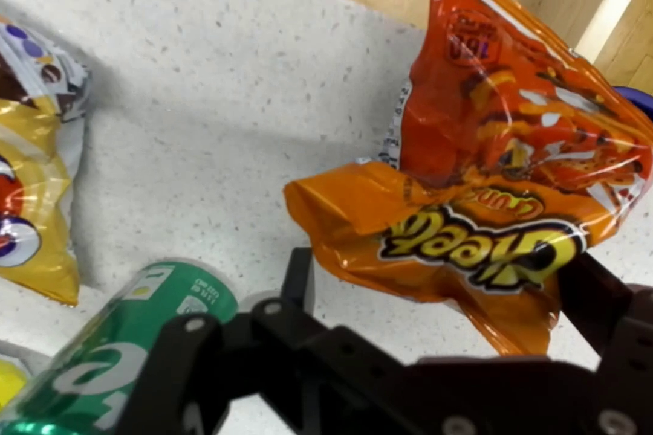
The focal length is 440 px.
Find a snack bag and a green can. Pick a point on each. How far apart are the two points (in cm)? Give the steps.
Snack bag: pixel (526, 124), depth: about 11.9 cm
Green can: pixel (69, 402), depth: about 12.9 cm
Offset in the image plane: about 15.2 cm
Depth offset = 12.9 - 11.9 = 1.0 cm
Total distance = sqrt(offset in the image plane^2 + depth offset^2) = sqrt(15.2^2 + 1.0^2) = 15.2 cm
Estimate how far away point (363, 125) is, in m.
0.178
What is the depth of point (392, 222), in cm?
12.8
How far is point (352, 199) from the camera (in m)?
0.131
